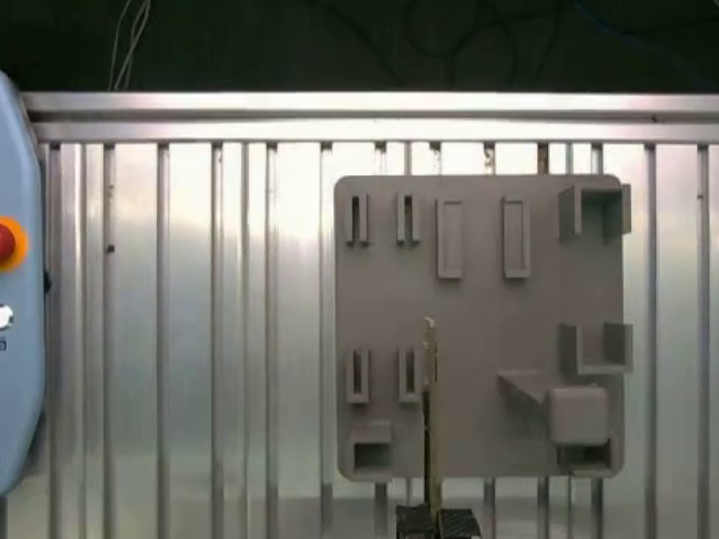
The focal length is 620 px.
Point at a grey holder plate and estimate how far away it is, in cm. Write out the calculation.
Location: (506, 257)
Edges: (482, 176), (484, 476)
Size in the image = √((484 − 482)² + (476 − 176)²) = 300 px
Physical size ≈ 21.7 cm
Depth = focal length × physical size ÷ size in the image = 620 × 21.7 ÷ 300 = 44.8 cm
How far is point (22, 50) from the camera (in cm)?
128.6
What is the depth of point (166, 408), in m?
0.45
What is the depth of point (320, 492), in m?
0.45
